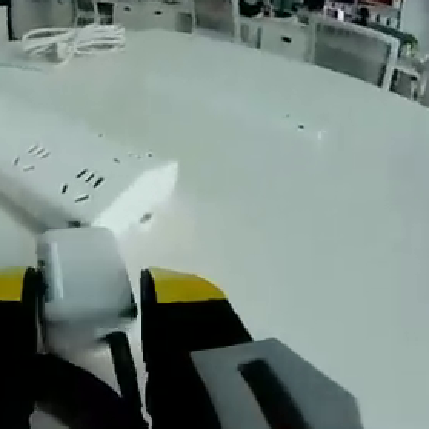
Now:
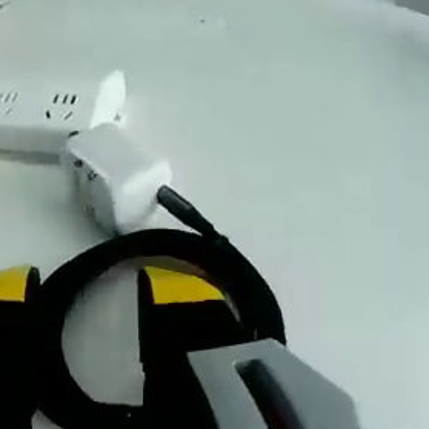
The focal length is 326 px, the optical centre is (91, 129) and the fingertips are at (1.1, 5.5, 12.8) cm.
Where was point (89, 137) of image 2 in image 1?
[74, 238]
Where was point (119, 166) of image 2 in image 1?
[78, 288]
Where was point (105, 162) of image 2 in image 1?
[66, 276]
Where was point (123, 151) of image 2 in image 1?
[95, 270]
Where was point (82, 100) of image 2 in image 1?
[107, 186]
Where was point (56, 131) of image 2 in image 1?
[61, 206]
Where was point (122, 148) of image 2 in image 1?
[97, 266]
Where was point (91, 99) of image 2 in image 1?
[119, 187]
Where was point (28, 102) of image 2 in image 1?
[53, 166]
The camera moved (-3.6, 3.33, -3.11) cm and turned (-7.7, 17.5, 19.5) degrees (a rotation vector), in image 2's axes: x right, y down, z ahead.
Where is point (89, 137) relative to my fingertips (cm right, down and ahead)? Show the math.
Match in image 1: (74, 238)
Lens distortion: small
Corrected for the turn = (74, 238) rotated by (7.7, -17.5, -19.5) degrees = (5, 212)
Disparity in x = 5 - 89 = -84 px
Pixels from centre = 5 - 91 = -86 px
Depth = (focal length * move right - pixels from centre * move ahead) / disparity = (326 * (-3.6) - (-86) * (-3.11)) / (-84) = (-1173.6 - 267.46) / (-84) = -1441.06 / (-84) = 17.2 cm
Right of the camera = (x - centre x) * depth / focal length = (89 - 91) * 17.2 / 326 = -0.1 cm
Down from the camera = (y - centre y) * depth / focal length = (137 - 129) * 17.2 / 326 = 0.4 cm
From the fingertips = (right, down, depth) - fingertips = (-0.1, 0.4, 17.2) - (1.1, 5.5, 12.8) = (-1.2, -5.1, 4.4) cm
Between the fingers? no
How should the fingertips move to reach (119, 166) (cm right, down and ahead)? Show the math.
Match in image 1: (78, 288)
Lens distortion: large, but it has little effect on this depth
Corrected for the turn = (78, 288) rotated by (7.7, -17.5, -19.5) degrees = (27, 254)
Disparity in x = 27 - 119 = -92 px
Pixels from centre = 27 - 91 = -64 px
Depth = (focal length * move right - pixels from centre * move ahead) / disparity = (326 * (-3.6) - (-64) * (-3.11)) / (-92) = (-1173.6 - 199.04) / (-92) = -1372.64 / (-92) = 14.9 cm
Right of the camera = (x - centre x) * depth / focal length = (119 - 91) * 14.9 / 326 = 1.3 cm
Down from the camera = (y - centre y) * depth / focal length = (166 - 129) * 14.9 / 326 = 1.7 cm
From the fingertips = (right, down, depth) - fingertips = (1.3, 1.7, 14.9) - (1.1, 5.5, 12.8) = (0.2, -3.8, 2.1) cm
Between the fingers? no
